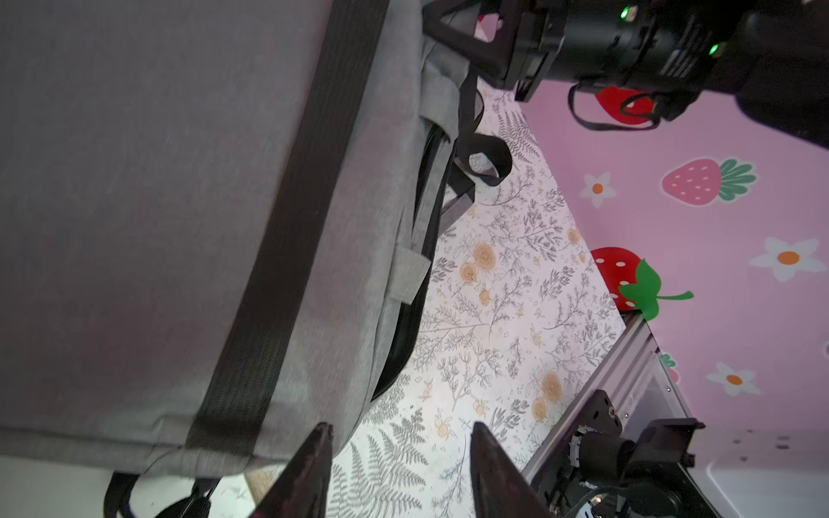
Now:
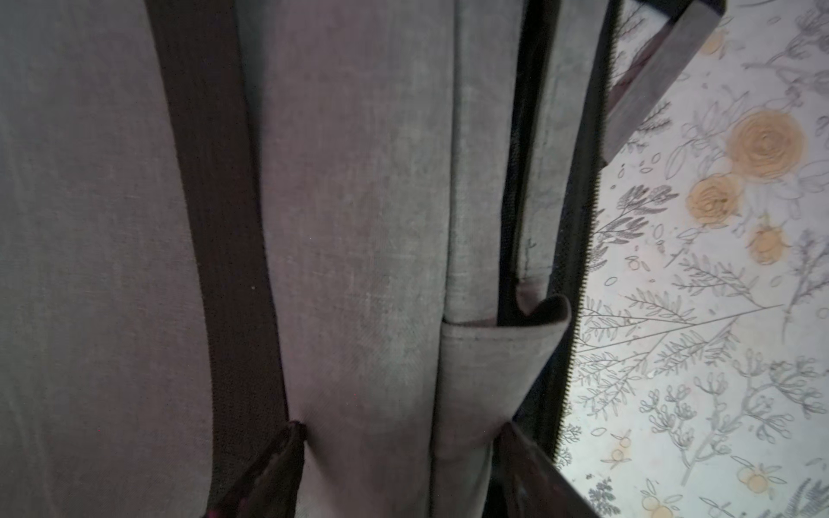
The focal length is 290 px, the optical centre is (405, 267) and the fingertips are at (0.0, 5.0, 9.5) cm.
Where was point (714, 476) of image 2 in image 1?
[464, 406]
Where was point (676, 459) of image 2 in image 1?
[450, 396]
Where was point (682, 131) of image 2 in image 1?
[459, 241]
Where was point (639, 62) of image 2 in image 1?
[446, 207]
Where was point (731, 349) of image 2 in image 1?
[472, 341]
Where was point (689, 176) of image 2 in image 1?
[461, 260]
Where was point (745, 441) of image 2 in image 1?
[476, 387]
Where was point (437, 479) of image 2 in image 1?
[384, 310]
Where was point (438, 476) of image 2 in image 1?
[385, 308]
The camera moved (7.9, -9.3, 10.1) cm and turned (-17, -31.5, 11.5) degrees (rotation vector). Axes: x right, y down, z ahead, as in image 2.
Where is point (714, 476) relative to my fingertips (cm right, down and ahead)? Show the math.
In image 1: (464, 406)
Lens distortion: small
With the camera's turn undone = (464, 406) rotated by (17, 31.5, -11.5) degrees = (685, 302)
Disparity in y = 302 - 476 = -174 px
Pixels from centre = 302 - 267 = 35 px
Depth = (focal length · move down - pixels from centre · move ahead) / disparity = (290 · (-9.3) - 35 · 10.1) / (-174) = (-2697 - 353.5) / (-174) = -3050.5 / (-174) = 17.5 cm
Right of the camera ≈ 18.8 cm
Down from the camera ≈ 11.9 cm
From the fingertips = (right, down, depth) - fingertips = (18.8, 11.9, 17.5) - (0.0, 5.0, 9.5) = (18.8, 6.9, 8.0) cm
Between the fingers? no
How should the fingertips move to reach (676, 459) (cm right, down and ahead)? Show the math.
In image 1: (450, 396)
Lens distortion: small
With the camera's turn undone = (450, 396) rotated by (17, 31.5, -11.5) degrees = (661, 292)
Disparity in y = 292 - 459 = -167 px
Pixels from centre = 292 - 267 = 25 px
Depth = (focal length · move down - pixels from centre · move ahead) / disparity = (290 · (-9.3) - 25 · 10.1) / (-167) = (-2697 - 252.5) / (-167) = -2949.5 / (-167) = 17.7 cm
Right of the camera ≈ 16.7 cm
Down from the camera ≈ 11.0 cm
From the fingertips = (right, down, depth) - fingertips = (16.7, 11.0, 17.7) - (0.0, 5.0, 9.5) = (16.7, 6.0, 8.2) cm
Between the fingers? no
